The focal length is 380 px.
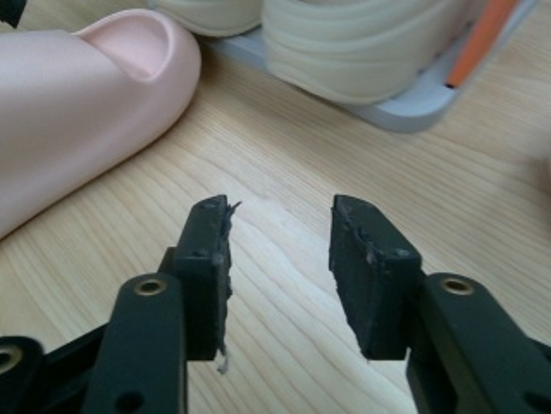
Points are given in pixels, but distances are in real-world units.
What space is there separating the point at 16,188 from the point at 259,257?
135 millimetres

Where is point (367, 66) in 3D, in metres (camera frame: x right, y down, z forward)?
(0.042, -0.065, 0.176)

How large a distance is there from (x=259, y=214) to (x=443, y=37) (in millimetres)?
130

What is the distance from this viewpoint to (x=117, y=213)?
0.202 meters

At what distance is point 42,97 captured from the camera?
0.567 ft

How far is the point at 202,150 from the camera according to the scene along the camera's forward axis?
216mm

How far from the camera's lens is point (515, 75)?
0.214m

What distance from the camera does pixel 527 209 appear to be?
0.569ft

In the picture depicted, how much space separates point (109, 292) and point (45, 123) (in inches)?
3.57

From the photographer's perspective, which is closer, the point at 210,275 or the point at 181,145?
the point at 210,275

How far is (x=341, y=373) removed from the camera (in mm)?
149

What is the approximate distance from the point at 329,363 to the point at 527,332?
0.249ft

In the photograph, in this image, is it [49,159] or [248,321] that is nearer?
[248,321]

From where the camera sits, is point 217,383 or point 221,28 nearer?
point 217,383

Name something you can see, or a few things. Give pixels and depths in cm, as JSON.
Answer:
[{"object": "pink slipper", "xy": [33, 95], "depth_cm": 17.0}, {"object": "beige slippers", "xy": [352, 40], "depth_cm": 16.7}]

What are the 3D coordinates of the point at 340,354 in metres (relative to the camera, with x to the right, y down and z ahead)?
(0.026, 0.059, 0.152)

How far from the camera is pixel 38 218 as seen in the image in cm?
20.7

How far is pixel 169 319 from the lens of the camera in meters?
0.061
